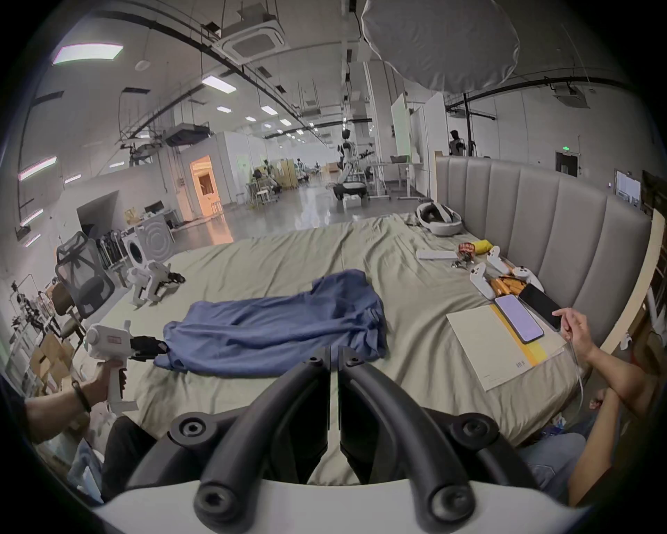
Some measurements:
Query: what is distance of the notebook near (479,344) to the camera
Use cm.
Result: 32.5 centimetres
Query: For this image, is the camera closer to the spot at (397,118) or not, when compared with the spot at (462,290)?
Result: Nope
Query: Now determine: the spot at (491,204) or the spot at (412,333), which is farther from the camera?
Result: The spot at (491,204)
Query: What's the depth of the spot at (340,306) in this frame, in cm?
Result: 48.8 centimetres
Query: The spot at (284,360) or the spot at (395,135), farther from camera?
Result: The spot at (395,135)
